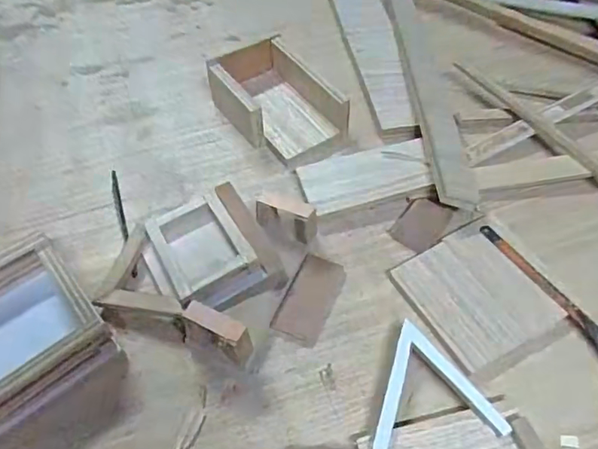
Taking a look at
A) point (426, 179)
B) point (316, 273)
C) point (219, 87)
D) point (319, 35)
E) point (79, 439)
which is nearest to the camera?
point (79, 439)

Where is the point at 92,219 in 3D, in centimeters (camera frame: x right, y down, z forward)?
(-22.5, -0.5, 55.4)

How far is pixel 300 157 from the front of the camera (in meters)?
0.60

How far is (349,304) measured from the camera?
50.2cm

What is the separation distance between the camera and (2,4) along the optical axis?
815 mm

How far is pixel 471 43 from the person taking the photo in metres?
0.74

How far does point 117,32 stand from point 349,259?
21.14 inches

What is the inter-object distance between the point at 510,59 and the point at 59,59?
0.66 meters

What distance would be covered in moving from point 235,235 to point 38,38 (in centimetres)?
51.9

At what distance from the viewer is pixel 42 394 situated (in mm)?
418

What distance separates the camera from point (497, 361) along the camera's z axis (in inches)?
18.04

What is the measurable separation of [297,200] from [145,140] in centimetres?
22.3

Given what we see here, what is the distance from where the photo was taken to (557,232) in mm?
540

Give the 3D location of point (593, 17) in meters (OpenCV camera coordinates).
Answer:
(0.422, -0.296, 0.730)

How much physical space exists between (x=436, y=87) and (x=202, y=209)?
326 millimetres

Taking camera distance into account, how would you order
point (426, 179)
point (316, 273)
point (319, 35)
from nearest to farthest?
point (316, 273) → point (426, 179) → point (319, 35)

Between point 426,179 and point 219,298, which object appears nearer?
point 219,298

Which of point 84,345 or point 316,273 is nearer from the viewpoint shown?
point 84,345

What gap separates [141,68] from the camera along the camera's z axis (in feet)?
2.41

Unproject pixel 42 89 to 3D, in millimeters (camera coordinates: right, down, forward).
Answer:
(-350, -185, 695)

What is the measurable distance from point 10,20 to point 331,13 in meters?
0.50

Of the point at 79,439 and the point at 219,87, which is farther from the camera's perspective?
the point at 219,87

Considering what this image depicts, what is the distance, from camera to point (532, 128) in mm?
611
